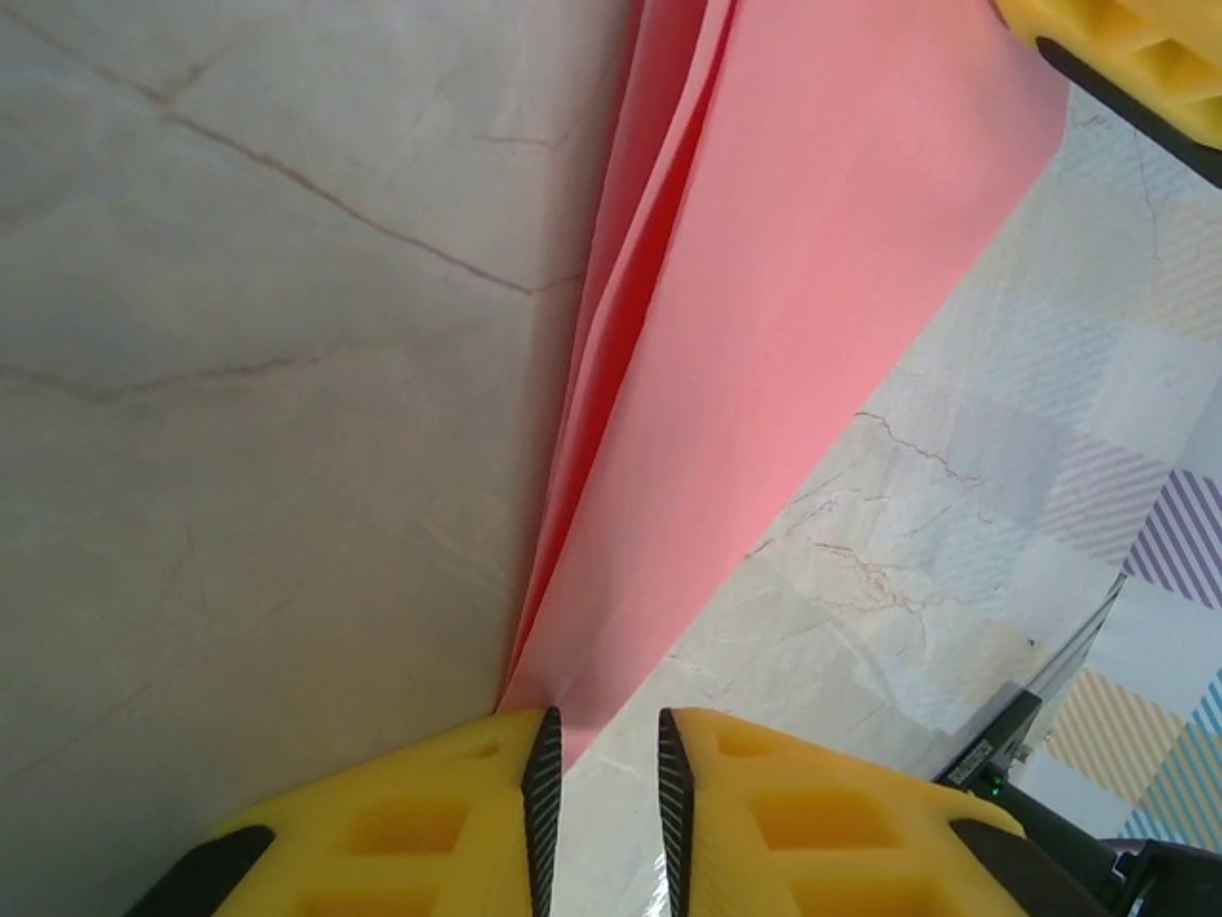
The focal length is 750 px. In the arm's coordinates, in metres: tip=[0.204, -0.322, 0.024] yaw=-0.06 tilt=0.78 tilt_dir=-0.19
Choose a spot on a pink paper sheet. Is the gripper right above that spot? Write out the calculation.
Pink paper sheet: at (821, 161)
Where the gripper would land: (570, 714)
Gap right in the image ≈ 0.040 m
Gap up in the image ≈ 0.063 m
Image right, in the arm's axes = (cos(yaw), sin(yaw)) = (cos(-0.06), sin(-0.06)) = (0.998, -0.060)
Image up, in the arm's axes = (-sin(yaw), cos(yaw)) = (0.060, 0.998)
Move = gap right × image right + gap up × image up = 0.040 × (0.998, -0.060) + 0.063 × (0.060, 0.998) = (0.044, 0.060) m
Goal = tip + move = (0.204, -0.322) + (0.044, 0.060) = (0.248, -0.262) m
Distance to move = √(0.044² + 0.060²) = 0.074 m
Lined up (within 0.02 m)? 0.074 ≥ 0.02, so no
